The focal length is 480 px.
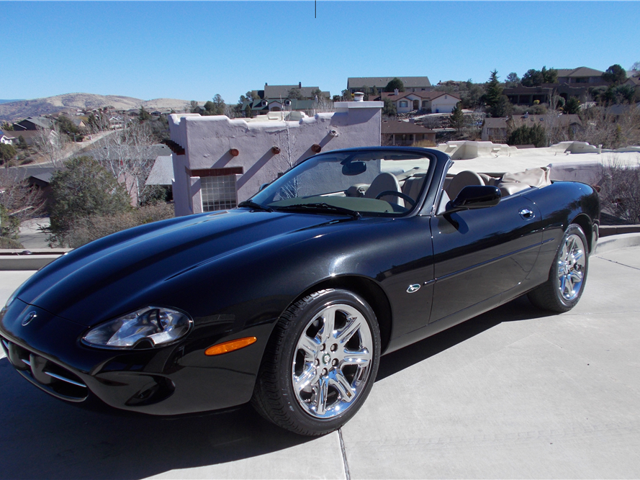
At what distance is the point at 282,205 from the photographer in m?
3.41

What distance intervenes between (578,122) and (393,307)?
5153 cm

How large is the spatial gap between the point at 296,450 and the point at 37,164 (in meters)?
65.4

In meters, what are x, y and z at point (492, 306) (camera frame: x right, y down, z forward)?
(1.21, 0.46, 3.35)

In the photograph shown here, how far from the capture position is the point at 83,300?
2278 millimetres

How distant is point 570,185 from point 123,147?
41.7 m

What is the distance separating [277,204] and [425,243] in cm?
116

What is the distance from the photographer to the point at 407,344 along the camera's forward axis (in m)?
2.84

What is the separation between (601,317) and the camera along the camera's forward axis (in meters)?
4.04

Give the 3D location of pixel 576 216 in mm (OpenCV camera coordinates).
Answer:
(2165, -194, 4046)

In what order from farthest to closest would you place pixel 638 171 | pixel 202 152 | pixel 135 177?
1. pixel 135 177
2. pixel 202 152
3. pixel 638 171

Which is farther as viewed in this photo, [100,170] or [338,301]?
[100,170]

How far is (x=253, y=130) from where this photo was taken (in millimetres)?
18436

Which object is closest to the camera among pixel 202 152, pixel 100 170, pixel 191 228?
pixel 191 228

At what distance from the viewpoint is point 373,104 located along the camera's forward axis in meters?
18.4

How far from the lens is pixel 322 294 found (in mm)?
2318

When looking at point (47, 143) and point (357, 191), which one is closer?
point (357, 191)

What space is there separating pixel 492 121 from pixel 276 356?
61526mm

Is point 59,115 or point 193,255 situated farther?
point 59,115

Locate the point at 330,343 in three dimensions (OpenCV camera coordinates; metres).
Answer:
(0.05, 0.52, 2.42)

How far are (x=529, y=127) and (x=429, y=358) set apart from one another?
41468 millimetres

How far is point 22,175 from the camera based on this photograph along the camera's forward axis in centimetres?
4403

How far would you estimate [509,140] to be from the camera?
4004cm
